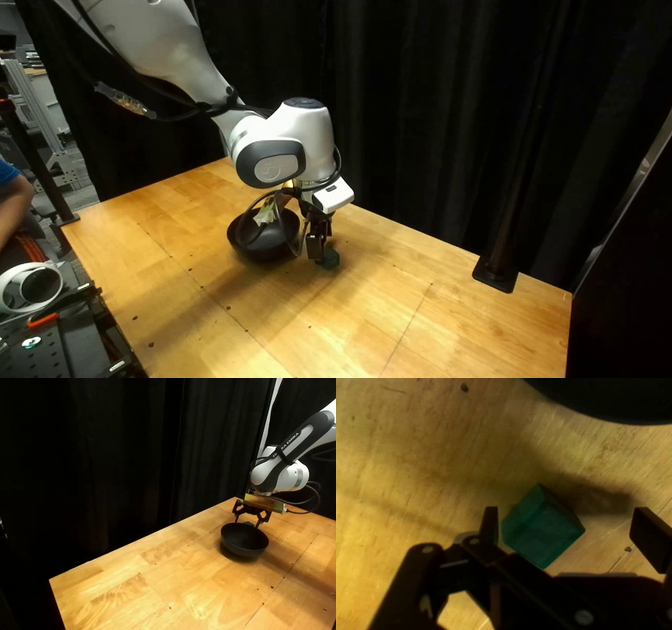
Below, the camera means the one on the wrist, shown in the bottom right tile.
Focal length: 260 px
deeper of point [462, 614] and the green cube at [543, 532] - Point [462, 614].
range point [366, 598] to the green cube at [543, 532] - 0.150 meters.
point [472, 551] depth value - 0.108 meters.
farther from lens, point [366, 598] or point [387, 474] - Point [366, 598].
camera range to point [652, 454] - 0.159 meters.
closer: point [355, 439] or point [642, 570] - Point [355, 439].
d(point [652, 454], point [462, 614]) - 0.186 meters.
